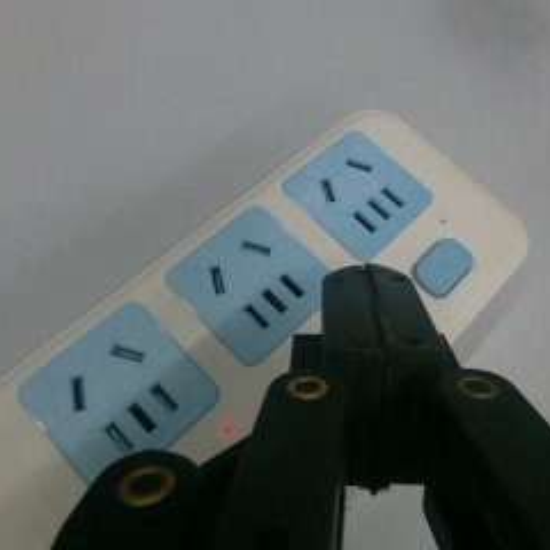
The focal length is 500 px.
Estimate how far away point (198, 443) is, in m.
0.113
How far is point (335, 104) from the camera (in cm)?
19.7
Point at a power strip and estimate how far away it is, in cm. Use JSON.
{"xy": [209, 319], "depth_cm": 12.4}
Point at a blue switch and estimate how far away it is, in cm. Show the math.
Location: (443, 266)
Edges: (427, 250), (459, 283)
Size in pixels = sqrt((459 - 427)^2 + (283 - 250)^2) = 46 px
Physical size: about 1.3 cm
Depth = focal length * physical size / size in pixels = 500 * 1.3 / 46 = 14.1 cm
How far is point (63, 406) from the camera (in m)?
0.112
